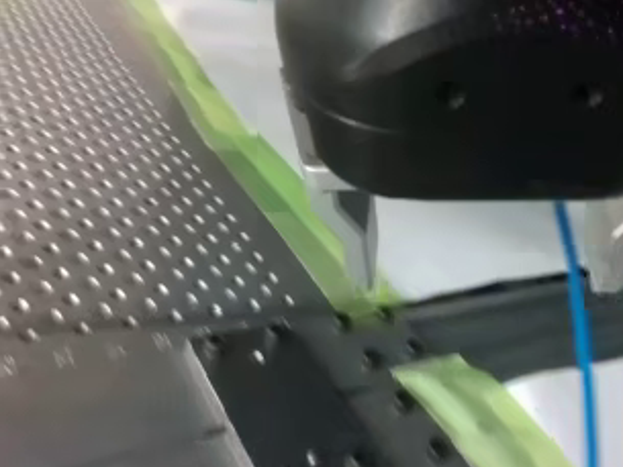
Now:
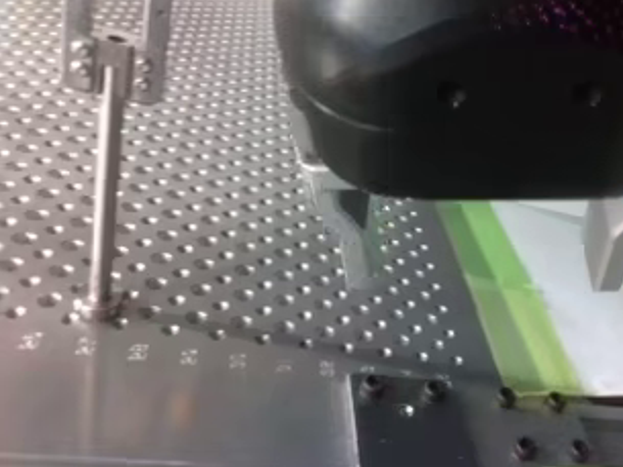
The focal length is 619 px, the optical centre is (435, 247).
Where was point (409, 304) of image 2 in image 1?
[224, 260]
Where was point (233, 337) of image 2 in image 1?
[48, 333]
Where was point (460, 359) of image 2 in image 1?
[290, 299]
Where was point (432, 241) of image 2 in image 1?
[226, 195]
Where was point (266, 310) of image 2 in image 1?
[73, 300]
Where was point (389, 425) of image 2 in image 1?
[243, 373]
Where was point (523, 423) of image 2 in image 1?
[364, 339]
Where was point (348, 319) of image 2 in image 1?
[165, 287]
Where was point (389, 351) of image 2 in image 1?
[219, 309]
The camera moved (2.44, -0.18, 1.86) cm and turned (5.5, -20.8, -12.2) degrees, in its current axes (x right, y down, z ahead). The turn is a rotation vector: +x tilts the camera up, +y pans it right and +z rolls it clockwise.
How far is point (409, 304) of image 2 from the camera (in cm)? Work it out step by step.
In image 1: (224, 260)
Lens distortion: small
With the camera's turn undone = (224, 260) rotated by (-5.5, 20.8, 12.2) degrees = (450, 298)
Parallax in x = 450 − 409 = 41 px
Pixels from centre = 450 − 435 = 15 px
Depth = (focal length × move right − pixels from centre × move ahead) / parallax = (619 × 2.44 − 15 × 1.86) / 41 = (1510.36 − 27.9) / 41 = 1482.46 / 41 = 36.2 cm
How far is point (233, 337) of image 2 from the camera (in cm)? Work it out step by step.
In image 1: (48, 333)
Lens distortion: small
With the camera's turn undone = (48, 333) rotated by (-5.5, 20.8, 12.2) degrees = (295, 327)
Parallax in x = 295 − 233 = 62 px
Pixels from centre = 295 − 435 = -140 px
Depth = (focal length × move right − pixels from centre × move ahead) / parallax = (619 × 2.44 − (-140) × 1.86) / 62 = (1510.36 − (-260.4)) / 62 = 1770.76 / 62 = 28.6 cm
